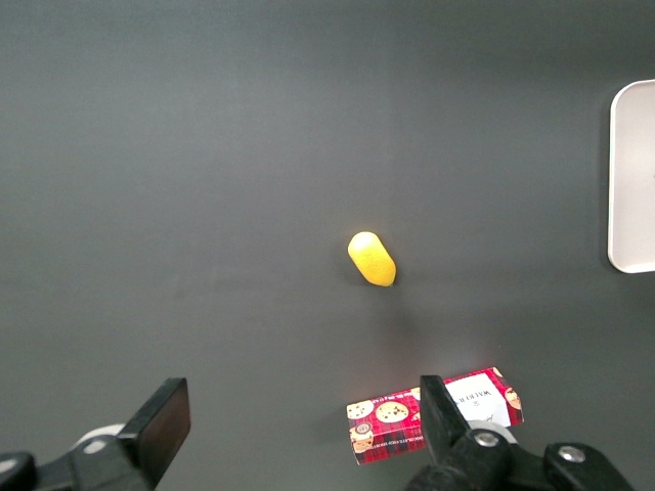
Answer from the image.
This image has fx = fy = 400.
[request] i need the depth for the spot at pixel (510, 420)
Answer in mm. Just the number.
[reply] 560
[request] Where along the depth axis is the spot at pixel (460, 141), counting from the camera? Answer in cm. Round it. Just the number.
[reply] 55
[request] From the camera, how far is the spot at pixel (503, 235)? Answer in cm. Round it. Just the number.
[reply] 58
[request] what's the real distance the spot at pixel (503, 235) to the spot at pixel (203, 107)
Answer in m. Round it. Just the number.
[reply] 0.46
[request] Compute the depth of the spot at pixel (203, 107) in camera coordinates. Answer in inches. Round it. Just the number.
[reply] 21
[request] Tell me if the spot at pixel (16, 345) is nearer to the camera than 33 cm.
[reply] No.
